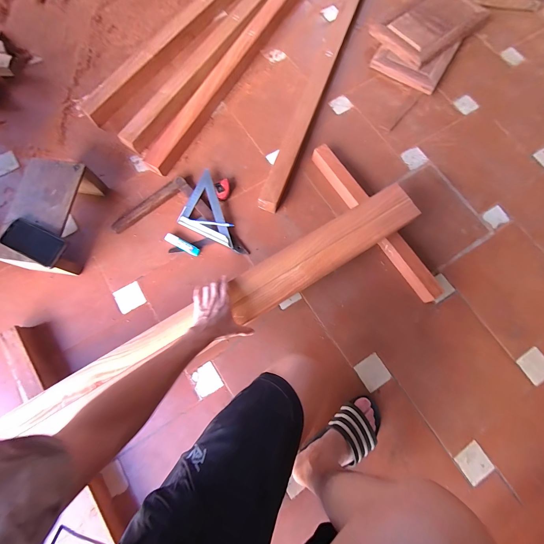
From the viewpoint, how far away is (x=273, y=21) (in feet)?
3.295

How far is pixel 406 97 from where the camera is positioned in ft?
3.124

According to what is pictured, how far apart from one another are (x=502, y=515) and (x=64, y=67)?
1.823 metres

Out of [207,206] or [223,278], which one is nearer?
[223,278]

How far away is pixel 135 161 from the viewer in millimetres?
859

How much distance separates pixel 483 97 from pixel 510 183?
0.339m

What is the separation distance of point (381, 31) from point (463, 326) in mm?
1063

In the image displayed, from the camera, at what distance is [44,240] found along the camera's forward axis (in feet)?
2.025

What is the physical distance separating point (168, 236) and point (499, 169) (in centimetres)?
108.1

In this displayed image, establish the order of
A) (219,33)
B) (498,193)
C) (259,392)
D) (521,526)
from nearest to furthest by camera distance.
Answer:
(259,392), (521,526), (498,193), (219,33)

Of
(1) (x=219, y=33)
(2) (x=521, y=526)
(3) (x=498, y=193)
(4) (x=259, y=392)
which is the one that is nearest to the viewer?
(4) (x=259, y=392)

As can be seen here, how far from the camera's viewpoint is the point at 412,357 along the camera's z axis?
74.5 cm

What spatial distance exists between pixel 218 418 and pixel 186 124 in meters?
0.829

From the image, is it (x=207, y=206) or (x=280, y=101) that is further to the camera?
(x=280, y=101)

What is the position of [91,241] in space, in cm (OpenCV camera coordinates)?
(-51.8, -8.6, 77.5)

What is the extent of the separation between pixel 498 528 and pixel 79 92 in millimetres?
1720

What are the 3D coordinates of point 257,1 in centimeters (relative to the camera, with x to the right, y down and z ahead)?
(-5.4, -101.1, 101.3)

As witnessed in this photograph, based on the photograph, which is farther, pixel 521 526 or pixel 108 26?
pixel 108 26

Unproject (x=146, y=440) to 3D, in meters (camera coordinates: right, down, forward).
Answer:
(-0.298, 0.400, 0.644)

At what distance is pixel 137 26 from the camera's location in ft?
3.374

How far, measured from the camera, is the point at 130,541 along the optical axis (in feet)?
1.275

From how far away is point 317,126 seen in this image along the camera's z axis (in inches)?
36.20

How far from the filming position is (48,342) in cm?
73.1
